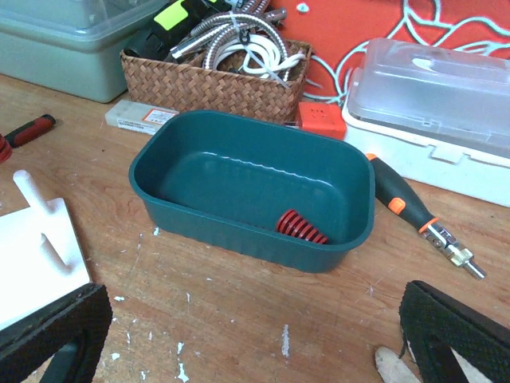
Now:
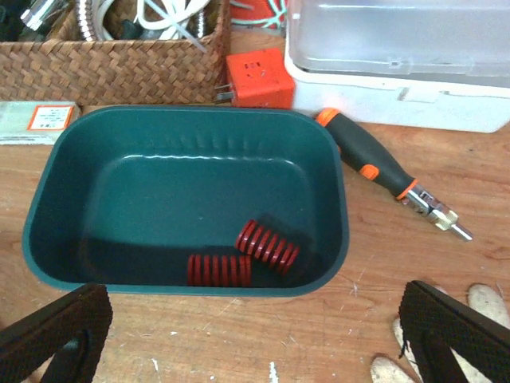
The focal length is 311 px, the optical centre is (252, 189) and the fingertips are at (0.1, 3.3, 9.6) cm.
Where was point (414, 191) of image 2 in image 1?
[434, 227]
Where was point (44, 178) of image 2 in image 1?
[150, 142]
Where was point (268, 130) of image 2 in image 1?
[319, 152]
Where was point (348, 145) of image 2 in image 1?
[381, 180]
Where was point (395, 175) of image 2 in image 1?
[419, 211]
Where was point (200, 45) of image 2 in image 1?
[285, 84]
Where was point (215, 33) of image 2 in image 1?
[296, 81]
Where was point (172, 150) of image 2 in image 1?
[241, 155]
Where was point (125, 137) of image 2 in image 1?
[209, 136]
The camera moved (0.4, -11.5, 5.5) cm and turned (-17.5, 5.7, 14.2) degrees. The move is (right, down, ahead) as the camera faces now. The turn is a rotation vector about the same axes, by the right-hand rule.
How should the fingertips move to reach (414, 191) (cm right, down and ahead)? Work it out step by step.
In image 1: (434, 227)
Lens distortion: small
Without the rotation = (434, 227) rotated by (17.5, -5.7, -14.2) degrees = (391, 91)
Disparity in y = 91 - 191 = -100 px
Pixels from centre = 91 - 189 = -98 px
Depth = (focal length · move down - pixels from centre · move ahead) / disparity = (311 · (-11.5) - (-98) · 5.5) / (-100) = (-3576.5 - (-539)) / (-100) = -3037.5 / (-100) = 30.4 cm
Right of the camera ≈ 16.0 cm
Down from the camera ≈ 0.1 cm
Offset = (right, down, depth) - fingertips = (16.0, 0.1, 30.4) - (0.1, 3.3, 9.6) = (15.9, -3.2, 20.8) cm
Is that point where the fingertips would close? no
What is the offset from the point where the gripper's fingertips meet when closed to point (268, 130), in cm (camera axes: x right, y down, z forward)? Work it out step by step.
In image 1: (319, 152)
Lens distortion: small
Without the rotation = (319, 152) rotated by (17.5, -5.7, -14.2) degrees = (268, 38)
Disparity in y = 38 - 130 = -92 px
Pixels from centre = 38 - 189 = -151 px
Depth = (focal length · move down - pixels from centre · move ahead) / disparity = (311 · (-11.5) - (-151) · 5.5) / (-92) = (-3576.5 - (-830.5)) / (-92) = -2746 / (-92) = 29.8 cm
Right of the camera = (x - centre x) · depth / focal length = (268 - 252) · 29.8 / 311 = 1.5 cm
Down from the camera = (y - centre y) · depth / focal length = (130 - 189) · 29.8 / 311 = -5.7 cm
Offset = (right, down, depth) - fingertips = (1.5, -5.7, 29.8) - (0.1, 3.3, 9.6) = (1.4, -9.0, 20.2) cm
Is that point where the fingertips would close? no
